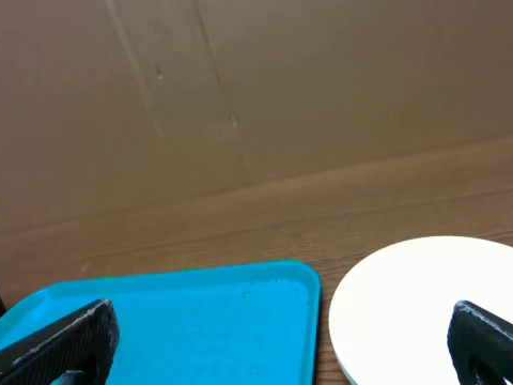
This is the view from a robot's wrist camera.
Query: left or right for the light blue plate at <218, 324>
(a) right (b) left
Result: (b)
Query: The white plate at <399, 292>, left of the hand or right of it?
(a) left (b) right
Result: (b)
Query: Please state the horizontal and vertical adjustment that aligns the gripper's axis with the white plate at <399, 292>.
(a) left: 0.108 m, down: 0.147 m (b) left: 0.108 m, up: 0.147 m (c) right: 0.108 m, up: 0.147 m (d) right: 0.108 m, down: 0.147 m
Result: (d)
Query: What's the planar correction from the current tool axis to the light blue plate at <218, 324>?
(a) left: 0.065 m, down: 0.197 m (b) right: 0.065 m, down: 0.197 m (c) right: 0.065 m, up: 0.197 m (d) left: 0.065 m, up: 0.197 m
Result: (a)
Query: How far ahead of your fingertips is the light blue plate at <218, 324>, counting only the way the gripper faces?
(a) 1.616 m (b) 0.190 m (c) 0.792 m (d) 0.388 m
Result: (b)
